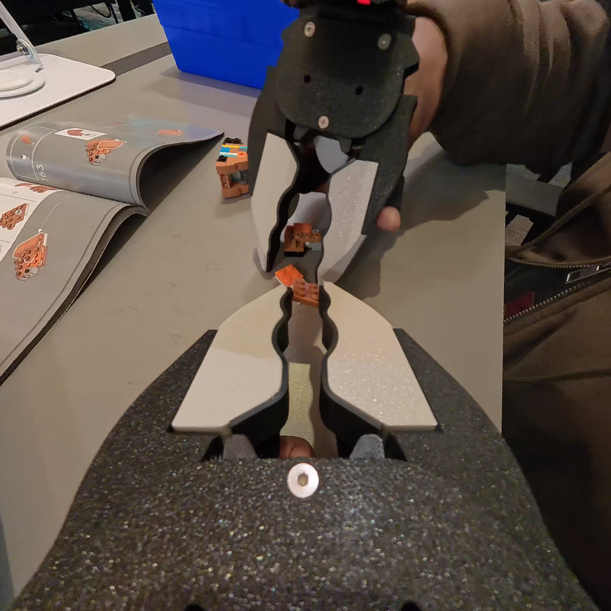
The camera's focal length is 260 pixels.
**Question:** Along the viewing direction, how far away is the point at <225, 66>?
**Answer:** 38.6 centimeters

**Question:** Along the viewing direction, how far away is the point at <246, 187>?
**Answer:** 25.7 centimeters

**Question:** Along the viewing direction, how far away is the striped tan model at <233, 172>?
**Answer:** 23.6 centimeters

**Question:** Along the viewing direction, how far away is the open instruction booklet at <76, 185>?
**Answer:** 22.8 centimeters

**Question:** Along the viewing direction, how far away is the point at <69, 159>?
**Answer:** 22.0 centimeters

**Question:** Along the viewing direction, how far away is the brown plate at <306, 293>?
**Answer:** 14.1 centimeters

